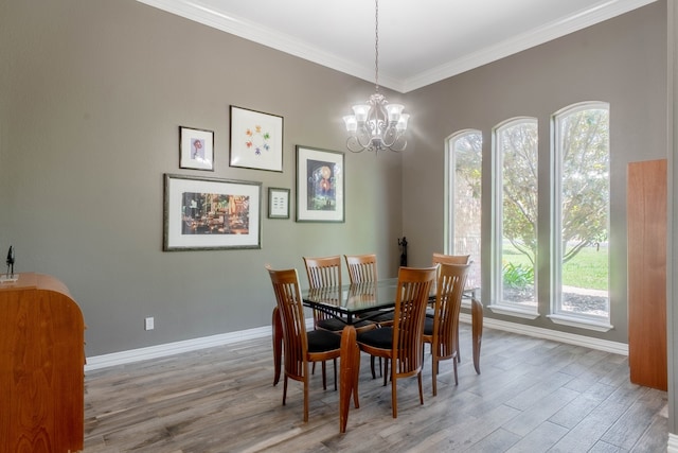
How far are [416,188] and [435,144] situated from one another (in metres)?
0.69

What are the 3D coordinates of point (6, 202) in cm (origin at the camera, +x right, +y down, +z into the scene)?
(-264, -19, 305)

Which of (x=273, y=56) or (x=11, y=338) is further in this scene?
(x=273, y=56)

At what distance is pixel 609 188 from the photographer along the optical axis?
3.94m

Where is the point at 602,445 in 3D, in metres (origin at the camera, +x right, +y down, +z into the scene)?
(1.54, 1.27, 2.24)

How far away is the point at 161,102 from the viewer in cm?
379

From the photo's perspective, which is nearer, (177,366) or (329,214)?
(177,366)

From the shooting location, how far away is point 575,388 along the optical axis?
302 cm

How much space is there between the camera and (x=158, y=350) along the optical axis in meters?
3.78

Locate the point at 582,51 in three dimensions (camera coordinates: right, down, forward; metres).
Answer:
(2.63, -1.89, 4.16)

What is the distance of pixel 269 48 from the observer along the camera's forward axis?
14.9 feet

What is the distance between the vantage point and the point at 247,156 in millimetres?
4371

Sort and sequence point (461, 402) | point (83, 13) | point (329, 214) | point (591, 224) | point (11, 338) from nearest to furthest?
point (11, 338) < point (461, 402) < point (83, 13) < point (591, 224) < point (329, 214)

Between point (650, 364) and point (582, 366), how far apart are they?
58 centimetres

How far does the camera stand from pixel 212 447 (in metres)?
2.22

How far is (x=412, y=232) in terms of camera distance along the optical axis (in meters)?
5.89

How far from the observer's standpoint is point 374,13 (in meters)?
4.07

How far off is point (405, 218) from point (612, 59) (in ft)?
10.3

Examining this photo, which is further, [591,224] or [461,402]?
[591,224]

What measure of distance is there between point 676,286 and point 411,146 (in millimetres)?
4128

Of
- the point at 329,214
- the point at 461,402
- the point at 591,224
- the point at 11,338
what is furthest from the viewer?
the point at 329,214

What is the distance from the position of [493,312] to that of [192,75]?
4.50 m

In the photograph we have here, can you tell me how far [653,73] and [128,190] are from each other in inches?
200
